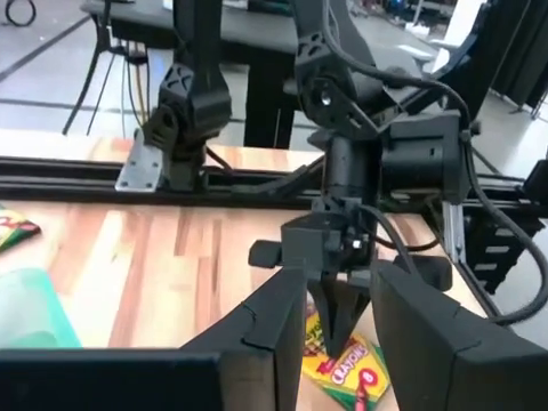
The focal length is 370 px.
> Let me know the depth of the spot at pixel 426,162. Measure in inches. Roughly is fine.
It's roughly 12 in from the lens.
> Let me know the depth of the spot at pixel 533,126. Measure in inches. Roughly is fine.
It's roughly 134 in from the lens.
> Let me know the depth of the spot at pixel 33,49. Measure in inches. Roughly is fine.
It's roughly 127 in from the lens.
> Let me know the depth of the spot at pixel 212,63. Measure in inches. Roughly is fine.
It's roughly 17 in from the lens.
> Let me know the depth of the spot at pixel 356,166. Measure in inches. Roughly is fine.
It's roughly 13 in from the lens.
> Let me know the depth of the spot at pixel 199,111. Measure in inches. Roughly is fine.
It's roughly 17 in from the lens.
